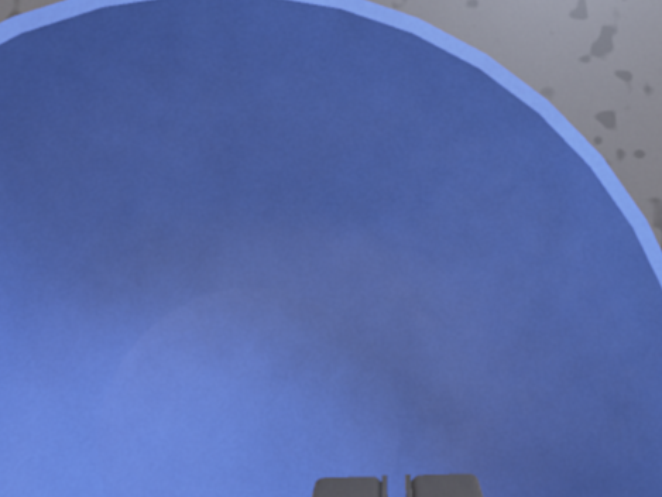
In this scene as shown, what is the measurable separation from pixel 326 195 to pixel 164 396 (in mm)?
55

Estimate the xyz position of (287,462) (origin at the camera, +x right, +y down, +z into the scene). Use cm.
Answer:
(-0.9, 4.6, 15.5)

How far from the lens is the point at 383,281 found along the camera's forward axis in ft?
0.532

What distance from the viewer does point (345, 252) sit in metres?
0.162

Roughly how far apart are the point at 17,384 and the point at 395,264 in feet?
0.266

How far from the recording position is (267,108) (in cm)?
14.7

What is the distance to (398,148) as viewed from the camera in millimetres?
148

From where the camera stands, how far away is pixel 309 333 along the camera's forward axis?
6.32 inches

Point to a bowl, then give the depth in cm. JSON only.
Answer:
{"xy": [222, 305], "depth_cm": 16.0}

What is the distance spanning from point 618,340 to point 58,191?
0.365ft

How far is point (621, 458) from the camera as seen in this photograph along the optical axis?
13.2 cm

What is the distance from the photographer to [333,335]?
0.161 meters

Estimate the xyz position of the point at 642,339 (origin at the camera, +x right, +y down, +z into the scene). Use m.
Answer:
(0.057, 0.017, 0.129)

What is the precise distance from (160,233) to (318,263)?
0.034 meters

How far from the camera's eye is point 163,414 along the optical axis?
0.507ft
